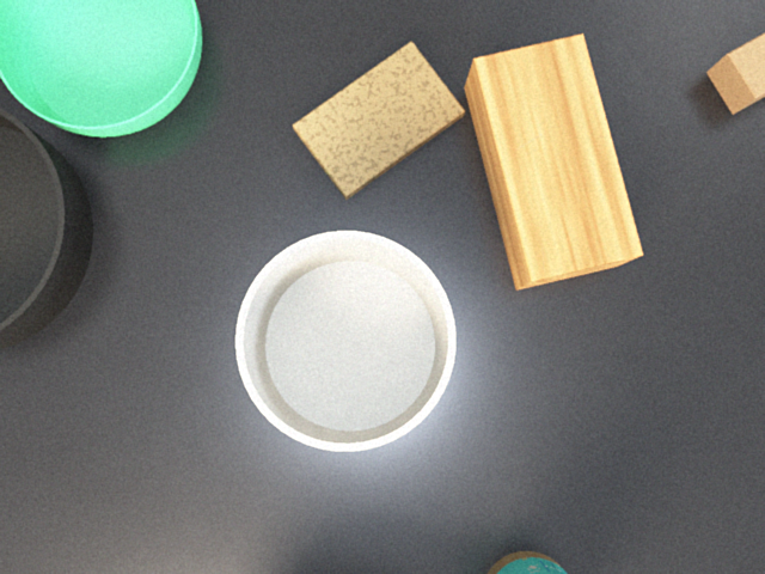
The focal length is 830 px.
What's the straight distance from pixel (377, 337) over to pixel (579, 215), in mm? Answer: Roughly 119 millimetres
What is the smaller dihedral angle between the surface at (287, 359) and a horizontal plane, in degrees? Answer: Roughly 0 degrees
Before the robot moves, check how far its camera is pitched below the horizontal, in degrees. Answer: Roughly 84 degrees
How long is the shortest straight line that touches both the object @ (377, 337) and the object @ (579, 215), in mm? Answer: Roughly 44 millimetres
